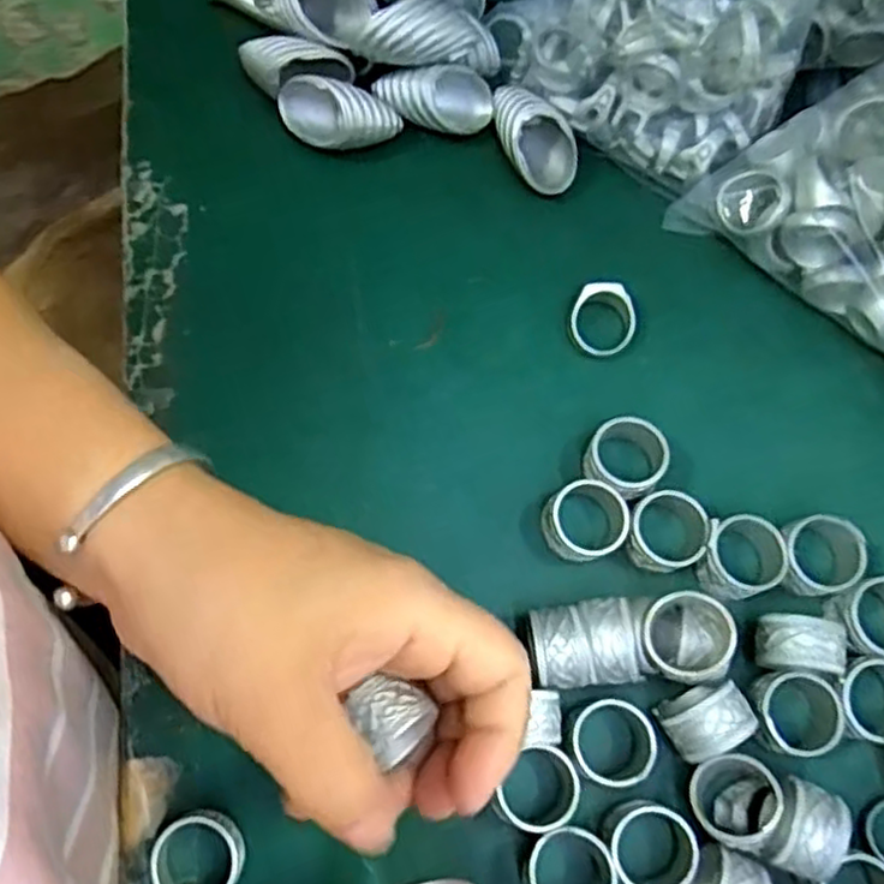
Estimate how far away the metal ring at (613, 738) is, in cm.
28.0
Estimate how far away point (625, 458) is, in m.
0.297
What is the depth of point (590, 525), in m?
0.291
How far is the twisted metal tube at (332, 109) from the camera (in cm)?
33.7
